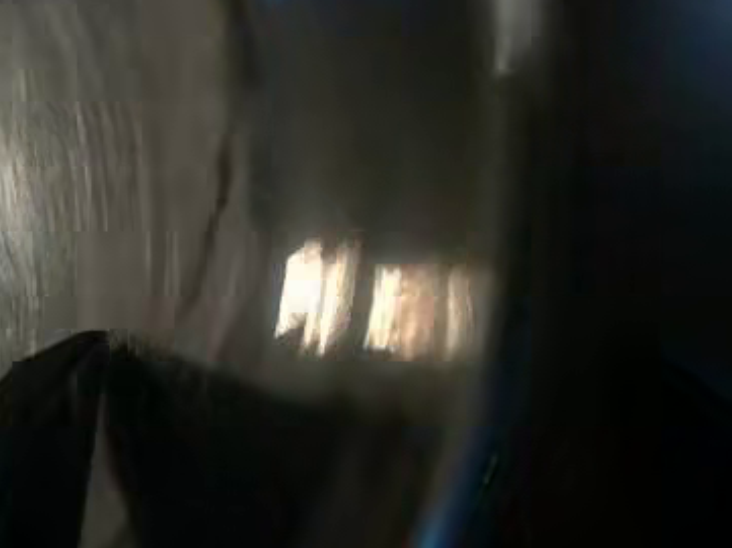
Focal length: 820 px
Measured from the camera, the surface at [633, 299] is 9.2 centimetres away.
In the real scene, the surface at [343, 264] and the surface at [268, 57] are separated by 2.7 centimetres, point to point.
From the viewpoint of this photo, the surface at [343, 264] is 9.5 centimetres away.
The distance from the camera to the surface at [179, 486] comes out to 9.5 centimetres.
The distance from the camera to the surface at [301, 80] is 9.8 centimetres.
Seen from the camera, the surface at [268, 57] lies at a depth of 9.9 centimetres.
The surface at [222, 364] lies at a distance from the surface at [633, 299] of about 4.6 centimetres.
